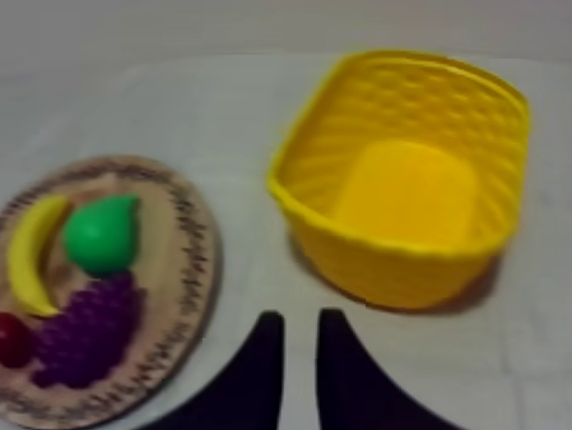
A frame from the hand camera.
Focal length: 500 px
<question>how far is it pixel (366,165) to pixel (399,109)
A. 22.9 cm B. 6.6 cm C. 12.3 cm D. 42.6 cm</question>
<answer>B</answer>
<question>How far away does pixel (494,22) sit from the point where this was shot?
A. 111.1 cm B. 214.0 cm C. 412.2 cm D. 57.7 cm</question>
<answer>D</answer>
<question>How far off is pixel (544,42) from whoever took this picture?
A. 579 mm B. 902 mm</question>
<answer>A</answer>
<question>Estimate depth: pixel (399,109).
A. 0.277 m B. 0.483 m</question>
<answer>B</answer>
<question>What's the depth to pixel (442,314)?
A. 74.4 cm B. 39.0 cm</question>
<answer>B</answer>
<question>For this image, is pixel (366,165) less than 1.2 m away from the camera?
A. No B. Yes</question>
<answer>B</answer>
